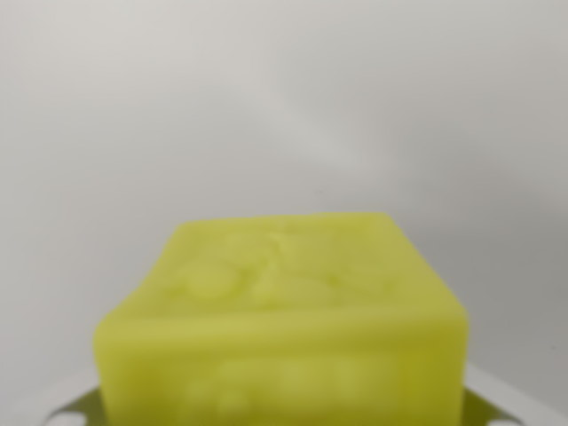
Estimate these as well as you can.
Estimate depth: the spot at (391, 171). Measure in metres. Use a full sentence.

From where the picture was taken, the spot at (391, 171) is about 0.204 m away.

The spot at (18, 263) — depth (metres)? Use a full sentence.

The estimated depth of the spot at (18, 263) from the camera is 0.216 m.

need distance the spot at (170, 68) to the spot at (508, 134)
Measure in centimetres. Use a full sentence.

From the spot at (170, 68) to the spot at (508, 134) it is 14.9 cm.

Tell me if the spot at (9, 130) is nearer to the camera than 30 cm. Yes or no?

Yes.

